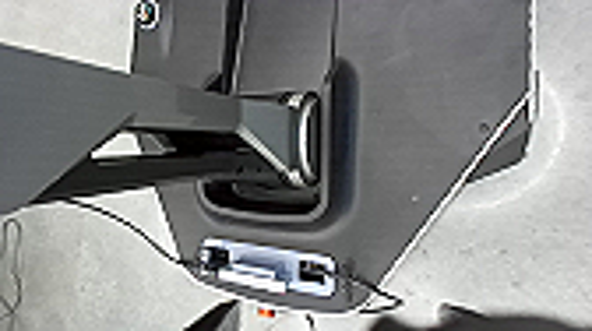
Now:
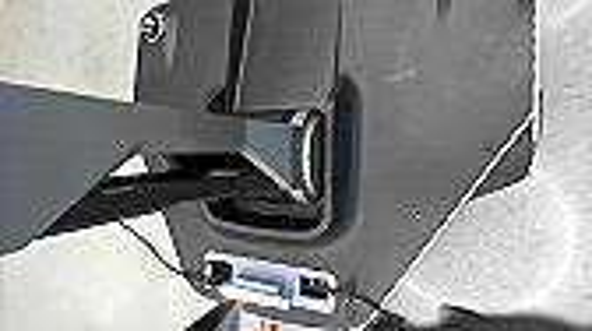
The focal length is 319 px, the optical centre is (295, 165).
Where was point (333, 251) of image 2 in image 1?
[330, 234]
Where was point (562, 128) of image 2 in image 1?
[558, 115]
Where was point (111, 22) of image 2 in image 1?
[106, 15]
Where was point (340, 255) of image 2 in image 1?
[337, 238]
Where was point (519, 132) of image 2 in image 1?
[516, 110]
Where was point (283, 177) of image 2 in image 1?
[280, 159]
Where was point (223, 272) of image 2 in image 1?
[220, 258]
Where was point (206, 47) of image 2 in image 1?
[202, 34]
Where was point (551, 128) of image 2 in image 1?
[547, 115]
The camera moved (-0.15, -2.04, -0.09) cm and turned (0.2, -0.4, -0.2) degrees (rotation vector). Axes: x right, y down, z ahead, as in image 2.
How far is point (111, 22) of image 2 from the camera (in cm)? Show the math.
Same point in image 1: (106, 15)
Lens distortion: small
Without the rotation = (106, 15) rotated by (-0.2, 0.4, 0.2) degrees = (110, 16)
Shift in y = 16 − 22 = -6 px, too small to triangulate
Estimated depth ≈ 104.1 cm
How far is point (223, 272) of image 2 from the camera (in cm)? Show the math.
Same point in image 1: (220, 258)
Lens distortion: small
Without the rotation = (220, 258) rotated by (-0.2, 0.4, 0.2) degrees = (222, 259)
Shift in y = 259 − 272 = -13 px
Pixels from centre = 259 − 165 = 94 px
Depth = (focal length × move down − pixels from centre × move ahead) ÷ shift = (319 × (-2.04) − 94 × (-0.09)) ÷ (-13) = (-650.76 − (-8.46)) ÷ (-13) = -642.3 ÷ (-13) = 49.4 cm
